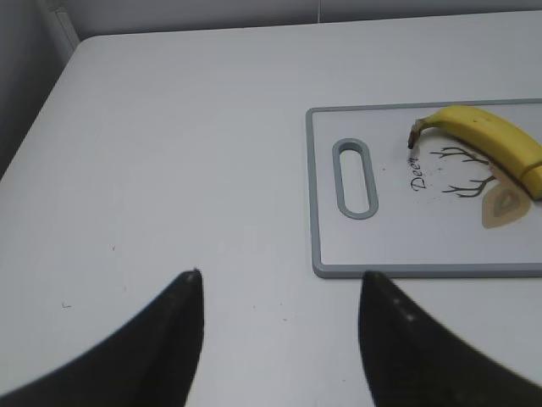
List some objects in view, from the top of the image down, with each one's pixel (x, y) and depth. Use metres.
yellow banana: [507, 145], 0.410 m
white cutting board: [417, 228], 0.390 m

